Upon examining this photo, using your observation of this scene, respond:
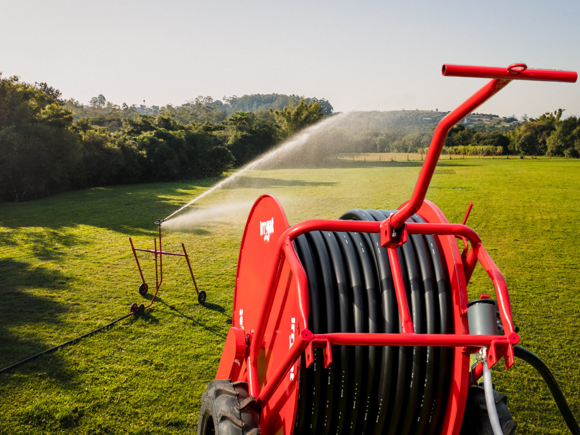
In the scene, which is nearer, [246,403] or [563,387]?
[246,403]

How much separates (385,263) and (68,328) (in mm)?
5674

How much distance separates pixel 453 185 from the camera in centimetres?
2553

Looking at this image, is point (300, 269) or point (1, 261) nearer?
point (300, 269)

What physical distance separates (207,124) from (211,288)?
103ft

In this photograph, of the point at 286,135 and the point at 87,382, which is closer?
the point at 87,382

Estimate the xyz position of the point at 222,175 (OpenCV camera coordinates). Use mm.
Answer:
(-5920, -3691, 36508)

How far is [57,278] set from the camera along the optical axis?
8.64 meters

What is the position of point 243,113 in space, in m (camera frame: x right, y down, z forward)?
(-5.28, -11.86, 47.40)

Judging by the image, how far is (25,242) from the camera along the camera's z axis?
38.8 feet

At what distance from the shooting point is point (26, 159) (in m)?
21.2

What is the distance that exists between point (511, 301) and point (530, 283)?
156cm

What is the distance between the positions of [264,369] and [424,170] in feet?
5.71

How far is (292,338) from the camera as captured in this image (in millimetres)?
2347

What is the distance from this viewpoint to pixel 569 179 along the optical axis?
28496mm

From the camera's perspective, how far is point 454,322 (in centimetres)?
240

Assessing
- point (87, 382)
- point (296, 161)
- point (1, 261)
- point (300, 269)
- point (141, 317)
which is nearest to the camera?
point (300, 269)

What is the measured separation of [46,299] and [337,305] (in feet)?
23.0

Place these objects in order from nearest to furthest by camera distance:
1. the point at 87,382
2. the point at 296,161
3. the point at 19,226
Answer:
the point at 87,382, the point at 19,226, the point at 296,161

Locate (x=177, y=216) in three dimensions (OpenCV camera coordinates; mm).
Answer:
(-4608, -43, 16938)

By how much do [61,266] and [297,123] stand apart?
47.7 metres

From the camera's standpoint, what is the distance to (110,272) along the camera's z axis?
9.15 metres

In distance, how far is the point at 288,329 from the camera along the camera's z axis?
2438 mm
